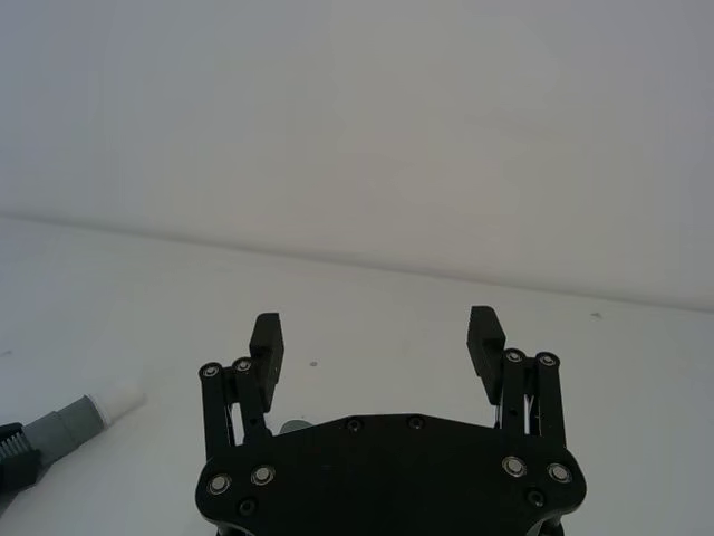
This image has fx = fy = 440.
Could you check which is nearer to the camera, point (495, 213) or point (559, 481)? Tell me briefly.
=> Of point (559, 481) and point (495, 213), the one nearer the lens is point (559, 481).
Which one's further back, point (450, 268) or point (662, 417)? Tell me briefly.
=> Between point (450, 268) and point (662, 417), the more distant from the lens is point (450, 268).
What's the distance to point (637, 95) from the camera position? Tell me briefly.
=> The camera is separated from point (637, 95) by 13.4 inches.
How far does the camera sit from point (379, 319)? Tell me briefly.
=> The range from the camera to point (379, 319) is 15.3 inches.
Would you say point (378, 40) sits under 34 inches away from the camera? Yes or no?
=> yes
